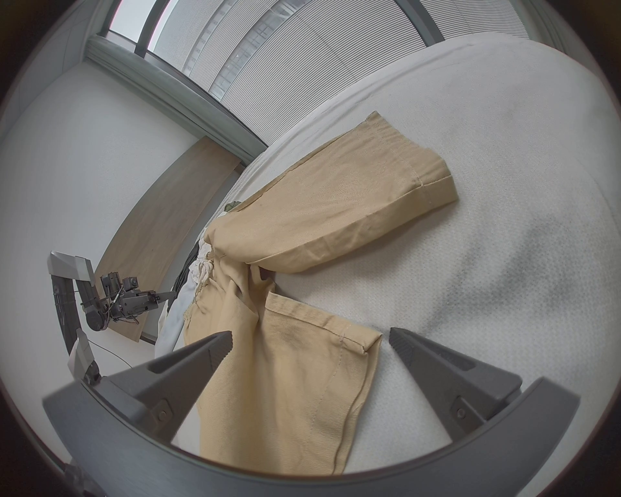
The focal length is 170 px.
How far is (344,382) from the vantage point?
0.234 feet

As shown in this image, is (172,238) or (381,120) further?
(172,238)

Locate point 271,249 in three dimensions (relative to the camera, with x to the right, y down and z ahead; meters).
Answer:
(-0.030, 0.000, 0.128)

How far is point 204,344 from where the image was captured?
0.065 metres

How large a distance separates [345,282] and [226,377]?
0.107 metres

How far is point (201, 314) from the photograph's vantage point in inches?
11.48

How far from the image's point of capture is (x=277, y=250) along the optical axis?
124 mm

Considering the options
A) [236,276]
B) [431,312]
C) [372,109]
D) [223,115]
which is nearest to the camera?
[431,312]

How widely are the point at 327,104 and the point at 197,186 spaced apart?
965 mm

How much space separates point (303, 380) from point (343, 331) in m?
0.040

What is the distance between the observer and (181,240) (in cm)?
86.8

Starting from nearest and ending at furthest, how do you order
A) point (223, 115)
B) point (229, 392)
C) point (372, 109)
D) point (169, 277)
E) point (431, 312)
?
point (431, 312), point (229, 392), point (372, 109), point (169, 277), point (223, 115)

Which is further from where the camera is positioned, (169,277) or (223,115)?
(223,115)

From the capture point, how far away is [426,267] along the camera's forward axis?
0.074 metres

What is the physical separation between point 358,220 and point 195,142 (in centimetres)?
160.1

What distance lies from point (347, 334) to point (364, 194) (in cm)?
9.2

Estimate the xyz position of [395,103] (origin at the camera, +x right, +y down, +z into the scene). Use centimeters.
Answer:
(13.3, -22.7, 19.2)

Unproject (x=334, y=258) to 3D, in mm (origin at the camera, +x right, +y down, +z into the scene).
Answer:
(18, 7, 120)

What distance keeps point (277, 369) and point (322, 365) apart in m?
0.041

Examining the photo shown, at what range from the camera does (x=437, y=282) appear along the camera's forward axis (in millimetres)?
67

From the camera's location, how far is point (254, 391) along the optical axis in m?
0.103

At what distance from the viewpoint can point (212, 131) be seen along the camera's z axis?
1.026 metres

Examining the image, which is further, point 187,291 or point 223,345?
point 187,291
